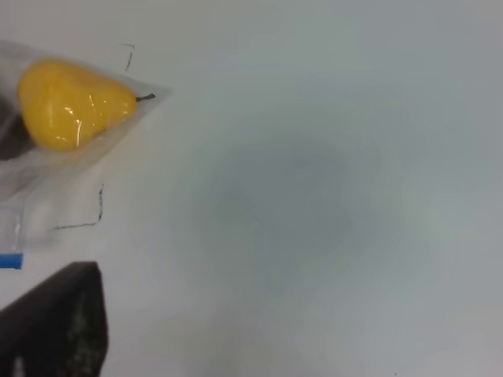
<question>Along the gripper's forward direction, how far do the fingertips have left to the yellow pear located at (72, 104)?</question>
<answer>Around 13.9 in.</answer>
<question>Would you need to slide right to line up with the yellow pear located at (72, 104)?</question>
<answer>No.</answer>
